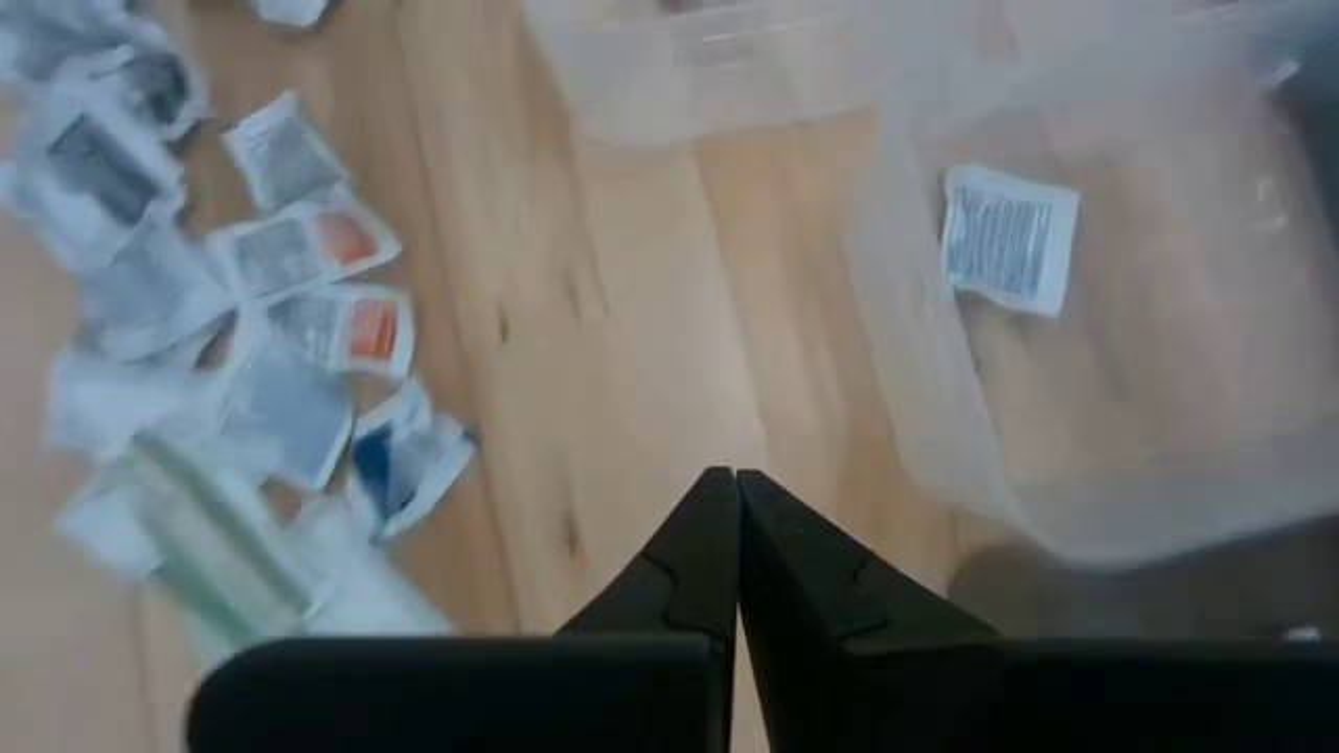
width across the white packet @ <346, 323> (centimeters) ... 3.0
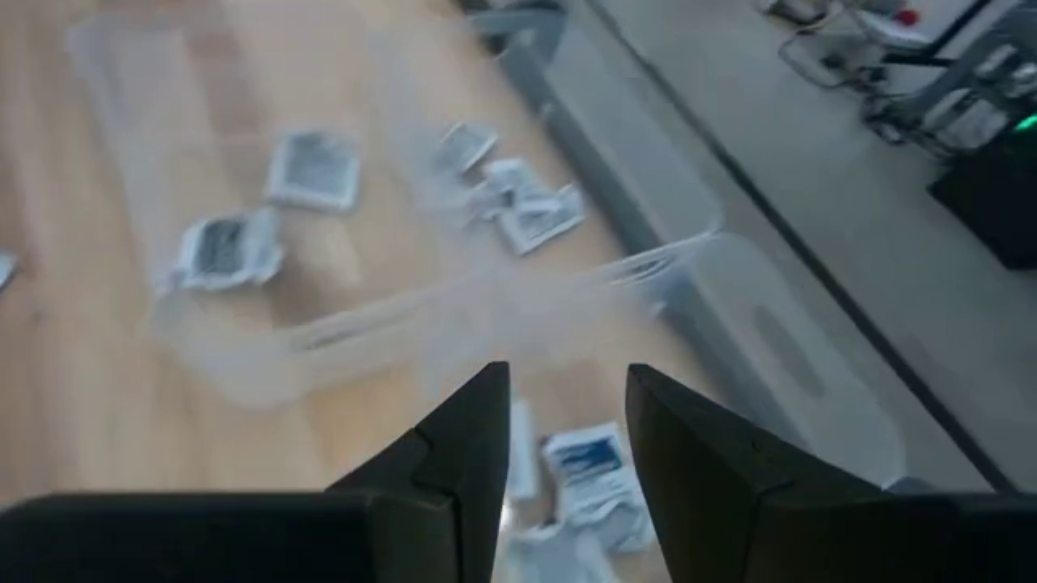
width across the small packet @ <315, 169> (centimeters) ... 5.0
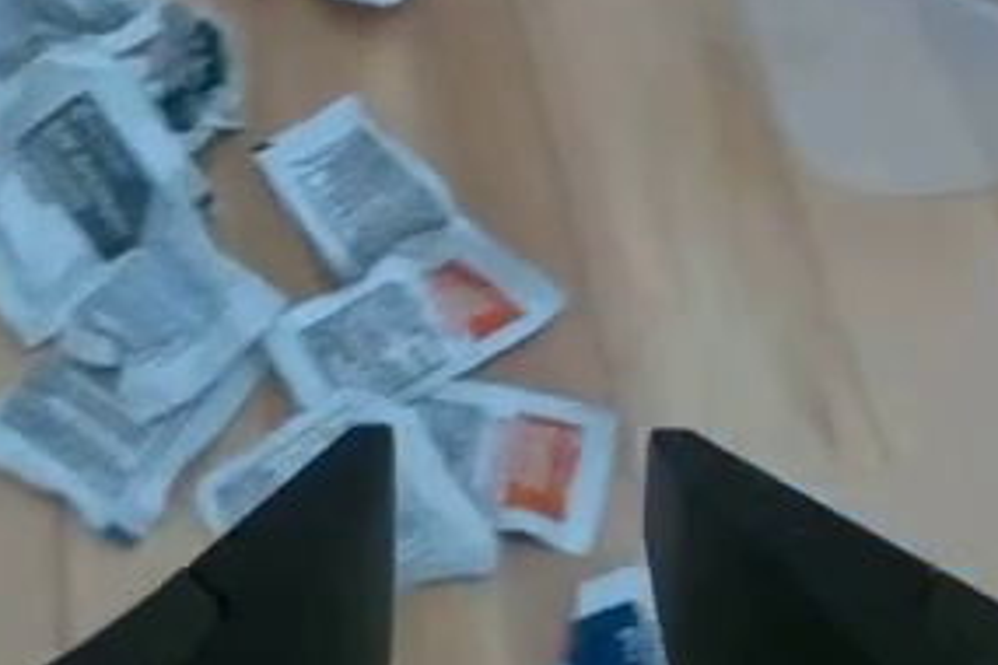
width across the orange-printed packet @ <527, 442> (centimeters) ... 2.8
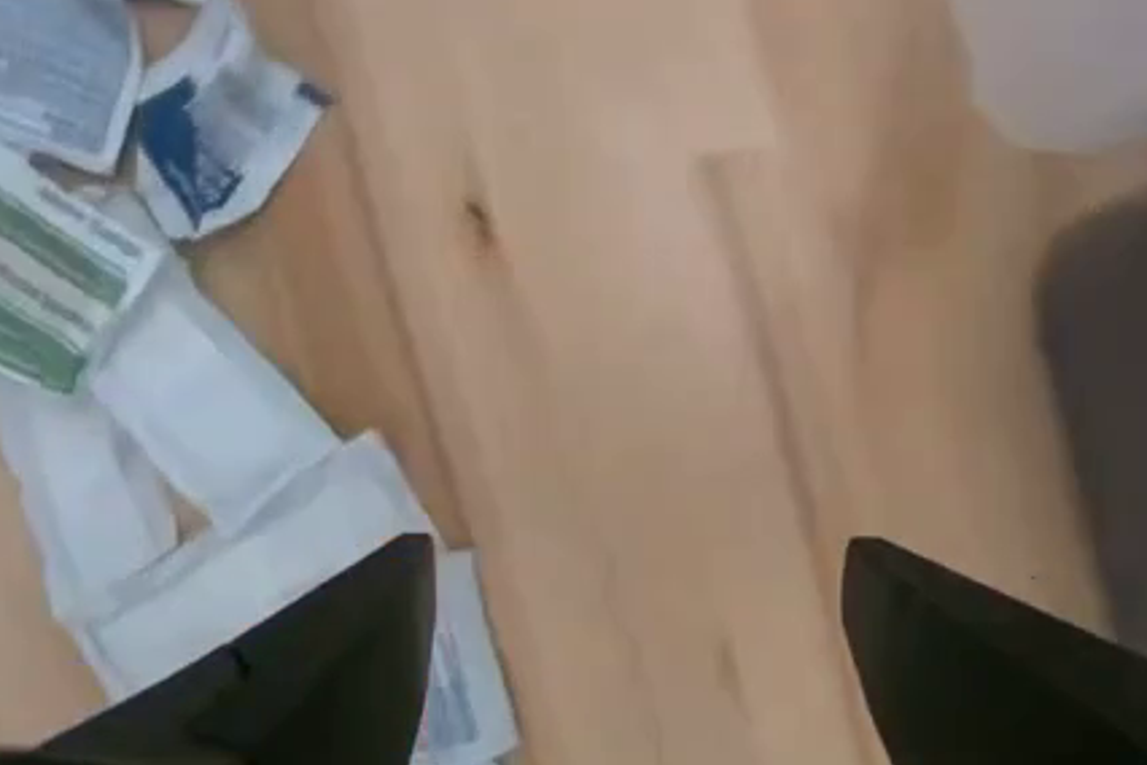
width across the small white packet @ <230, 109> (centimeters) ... 3.8
